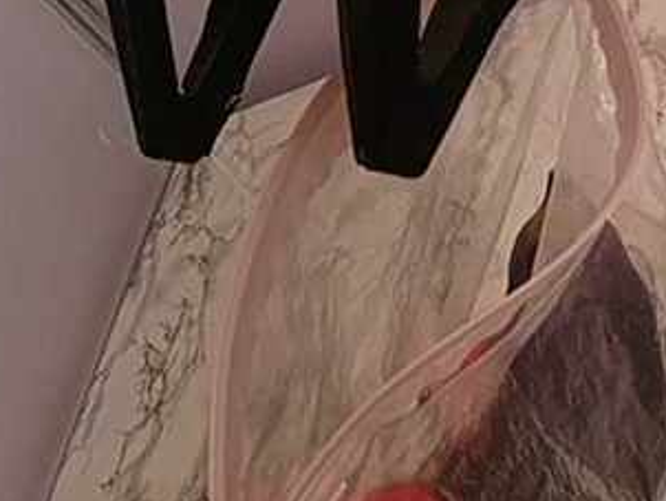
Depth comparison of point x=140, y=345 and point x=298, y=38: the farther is point x=298, y=38.
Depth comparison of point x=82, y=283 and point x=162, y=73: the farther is point x=82, y=283.
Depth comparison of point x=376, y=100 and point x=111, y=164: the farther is point x=111, y=164.
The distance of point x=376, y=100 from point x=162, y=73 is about 54mm.
